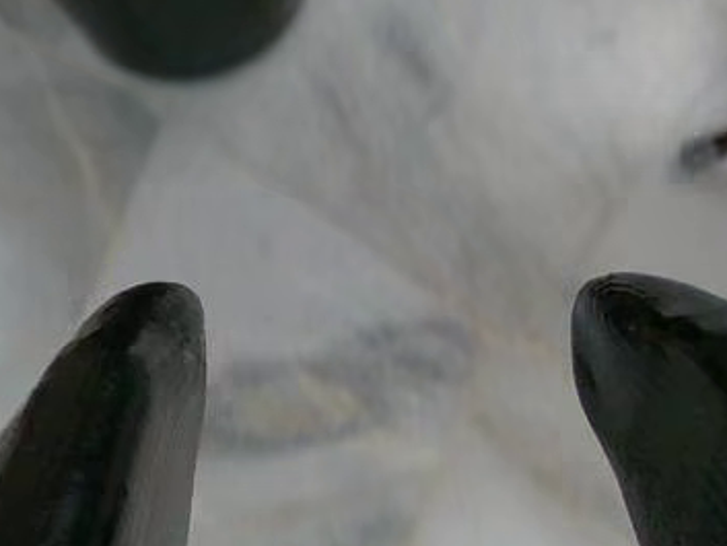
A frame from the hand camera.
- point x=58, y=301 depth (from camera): 718 mm
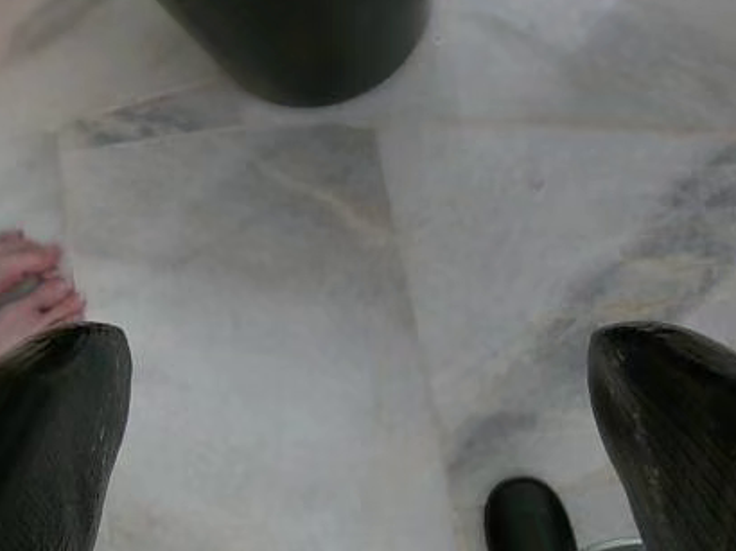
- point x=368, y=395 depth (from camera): 666 mm
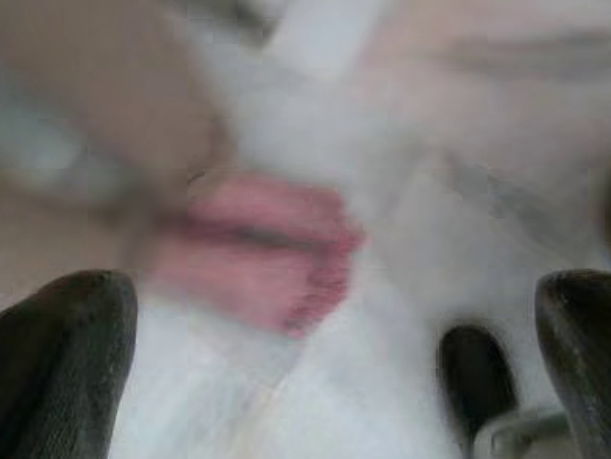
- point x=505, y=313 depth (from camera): 652 mm
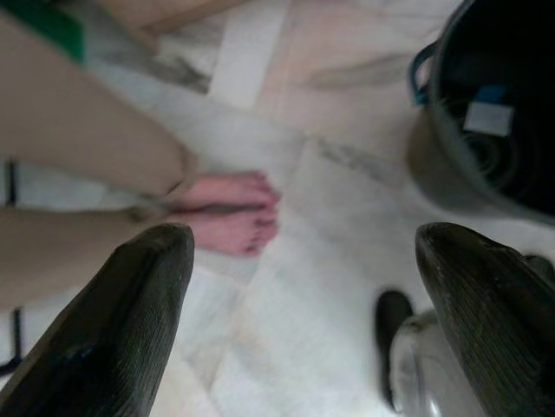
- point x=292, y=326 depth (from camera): 660 mm
